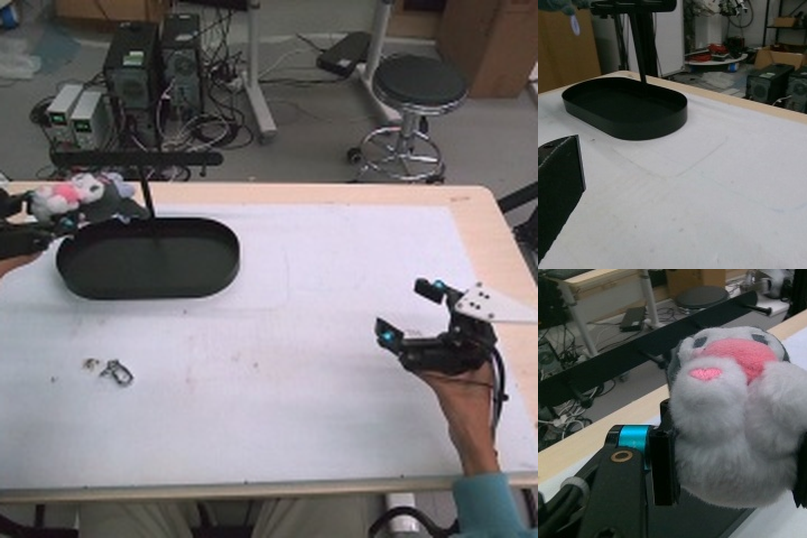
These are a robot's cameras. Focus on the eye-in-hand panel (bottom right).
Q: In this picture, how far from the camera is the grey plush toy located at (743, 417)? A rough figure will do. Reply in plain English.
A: About 67 mm from the camera.
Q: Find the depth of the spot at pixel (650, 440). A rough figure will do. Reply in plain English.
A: Somewhere near 76 mm.
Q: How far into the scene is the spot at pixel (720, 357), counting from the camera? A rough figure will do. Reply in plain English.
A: I'd say 79 mm.
